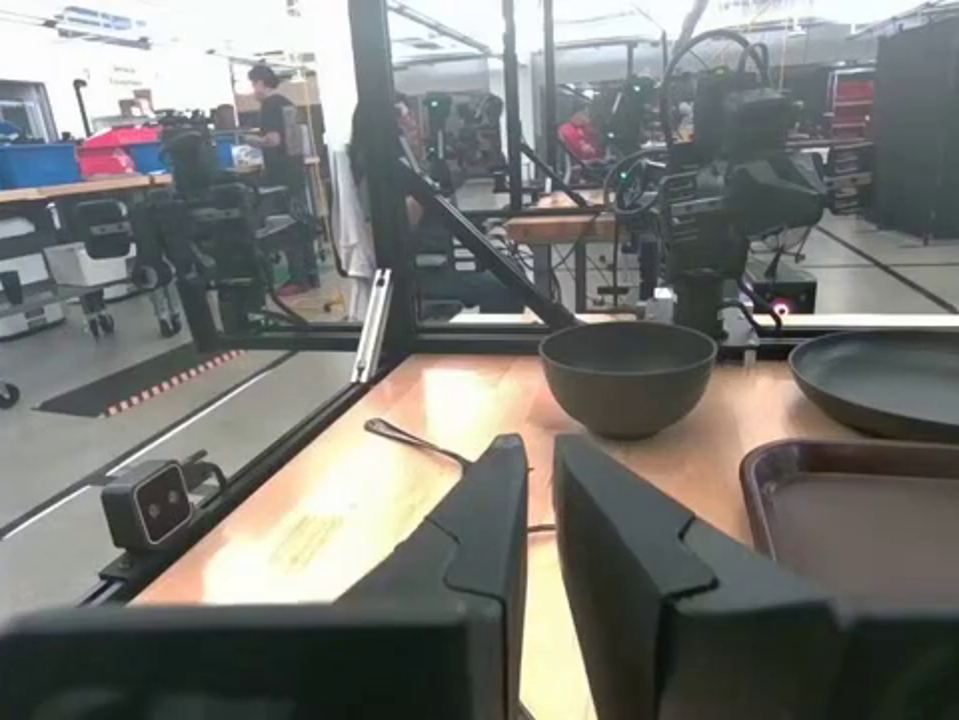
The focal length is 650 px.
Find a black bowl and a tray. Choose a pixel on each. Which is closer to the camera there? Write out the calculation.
Black bowl: pixel (652, 379), depth: about 49.0 cm
Tray: pixel (932, 527), depth: about 40.3 cm
Depths: 40.3 < 49.0
Answer: tray
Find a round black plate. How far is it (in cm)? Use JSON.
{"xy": [910, 383], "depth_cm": 61.3}
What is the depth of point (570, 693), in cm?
30.3
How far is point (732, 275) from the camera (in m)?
0.70
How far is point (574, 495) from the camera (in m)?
0.09
